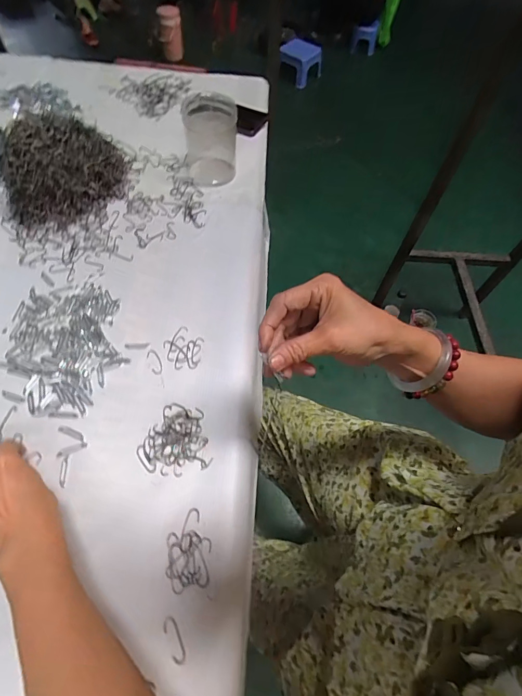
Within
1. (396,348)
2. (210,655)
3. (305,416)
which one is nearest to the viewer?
(396,348)

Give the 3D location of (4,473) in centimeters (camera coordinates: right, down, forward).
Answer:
(-23.0, 11.2, 34.1)

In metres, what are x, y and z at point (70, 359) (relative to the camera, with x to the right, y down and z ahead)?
(-0.246, 0.014, 0.492)

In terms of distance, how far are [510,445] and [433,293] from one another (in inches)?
59.41

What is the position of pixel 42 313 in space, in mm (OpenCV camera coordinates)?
(-298, -47, 521)

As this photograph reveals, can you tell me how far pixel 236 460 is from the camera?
44.5 centimetres

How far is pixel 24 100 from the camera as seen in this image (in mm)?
777

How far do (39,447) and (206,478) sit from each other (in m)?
0.194

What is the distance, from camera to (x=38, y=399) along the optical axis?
463 mm

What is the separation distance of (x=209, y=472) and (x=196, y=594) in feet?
0.384

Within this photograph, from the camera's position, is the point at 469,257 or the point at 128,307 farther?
the point at 469,257

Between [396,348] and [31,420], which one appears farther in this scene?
[31,420]

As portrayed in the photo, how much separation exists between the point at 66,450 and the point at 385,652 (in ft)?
1.224

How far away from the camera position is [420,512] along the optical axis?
38.3 cm

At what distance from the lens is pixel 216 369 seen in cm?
50.4

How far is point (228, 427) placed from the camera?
0.457 meters

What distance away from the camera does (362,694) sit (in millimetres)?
327

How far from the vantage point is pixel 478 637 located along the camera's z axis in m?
0.204

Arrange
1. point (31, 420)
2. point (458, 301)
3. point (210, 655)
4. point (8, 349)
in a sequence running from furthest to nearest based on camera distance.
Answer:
point (458, 301) → point (8, 349) → point (31, 420) → point (210, 655)

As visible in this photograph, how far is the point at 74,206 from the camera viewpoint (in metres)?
0.609

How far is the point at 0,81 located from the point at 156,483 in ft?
3.065

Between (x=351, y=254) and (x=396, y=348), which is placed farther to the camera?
(x=351, y=254)

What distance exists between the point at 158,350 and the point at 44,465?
18.4 cm
